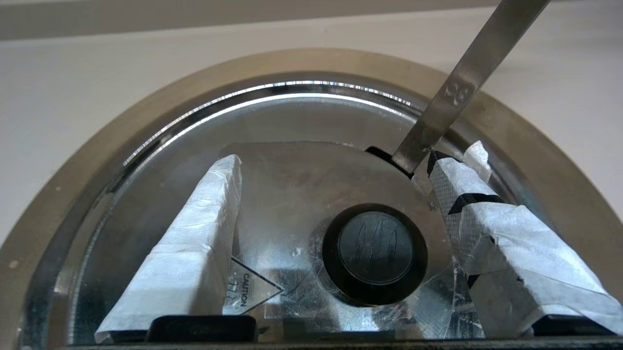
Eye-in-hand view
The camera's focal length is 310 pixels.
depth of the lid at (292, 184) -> About 6.6 in.
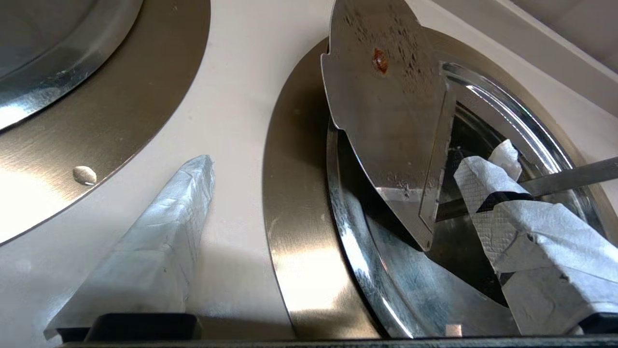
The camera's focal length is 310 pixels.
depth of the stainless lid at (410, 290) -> About 6.0 in.
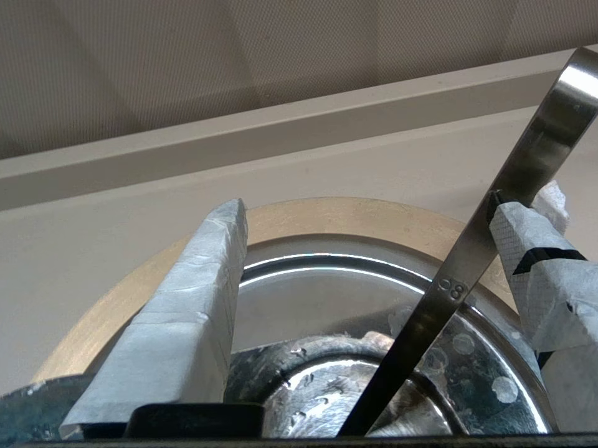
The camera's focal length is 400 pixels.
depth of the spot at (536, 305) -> About 3.2 in.
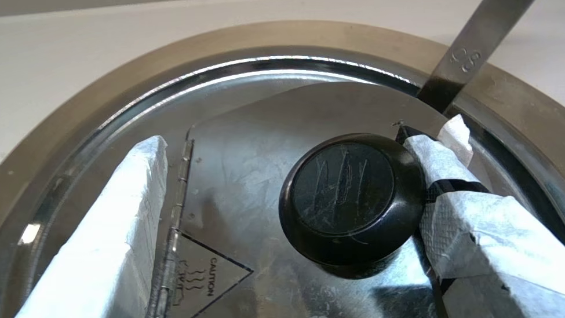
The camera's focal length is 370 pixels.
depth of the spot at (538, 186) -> About 5.9 in.
